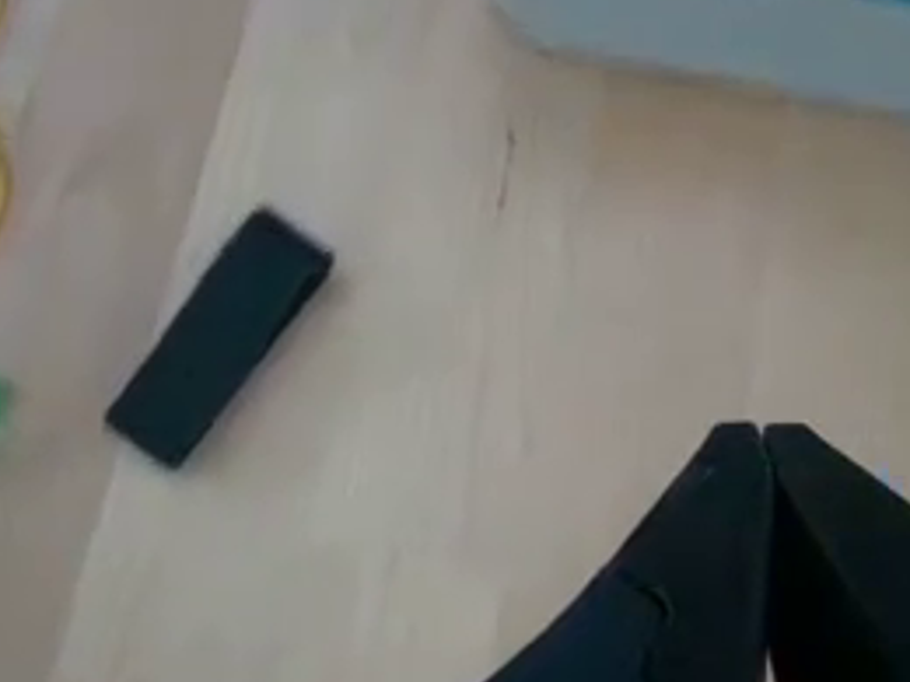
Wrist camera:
<question>Give your best guess for how wide the small black block is. I need it in cm. Roughly is fine.</question>
<answer>Maybe 2 cm.</answer>
<question>how long the small black block is, in cm? Roughly is fine.</question>
<answer>Around 6 cm, longest side.</answer>
<question>What's the z-distance of the small black block from the camera, in cm? Roughly is fine.</question>
<answer>Close to 25 cm.</answer>
